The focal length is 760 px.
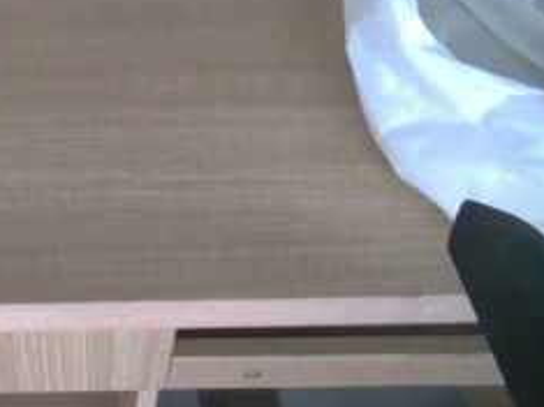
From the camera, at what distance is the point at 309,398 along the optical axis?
1106 millimetres

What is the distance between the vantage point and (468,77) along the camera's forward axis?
39.5cm

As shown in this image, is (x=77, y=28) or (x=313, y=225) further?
(x=77, y=28)

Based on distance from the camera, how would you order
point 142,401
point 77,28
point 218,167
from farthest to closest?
point 142,401, point 77,28, point 218,167

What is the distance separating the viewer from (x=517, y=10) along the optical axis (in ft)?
1.785

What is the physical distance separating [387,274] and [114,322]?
139 mm

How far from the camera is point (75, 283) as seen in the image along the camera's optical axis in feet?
1.188

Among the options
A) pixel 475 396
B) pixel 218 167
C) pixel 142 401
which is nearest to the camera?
pixel 218 167

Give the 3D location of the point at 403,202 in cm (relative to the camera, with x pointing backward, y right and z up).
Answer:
(-43.6, 6.8, -0.1)

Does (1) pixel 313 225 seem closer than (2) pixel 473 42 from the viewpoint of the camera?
Yes

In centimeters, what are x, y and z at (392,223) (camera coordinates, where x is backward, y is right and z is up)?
(-42.6, 6.1, -1.2)

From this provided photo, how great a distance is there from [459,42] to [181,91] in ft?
0.582

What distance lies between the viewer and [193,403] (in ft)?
3.478

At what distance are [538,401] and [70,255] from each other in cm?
29.2

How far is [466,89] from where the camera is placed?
0.397m

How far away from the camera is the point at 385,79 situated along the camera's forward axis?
41.1cm

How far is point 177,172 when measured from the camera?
0.418 m

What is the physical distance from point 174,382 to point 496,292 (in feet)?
1.270

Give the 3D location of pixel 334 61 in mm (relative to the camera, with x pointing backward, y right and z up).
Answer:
(-496, 35, 86)

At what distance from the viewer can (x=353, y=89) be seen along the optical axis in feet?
1.584

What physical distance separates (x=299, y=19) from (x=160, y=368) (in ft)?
0.788

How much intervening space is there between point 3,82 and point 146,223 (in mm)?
132

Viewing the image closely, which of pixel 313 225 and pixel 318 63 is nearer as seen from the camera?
pixel 313 225
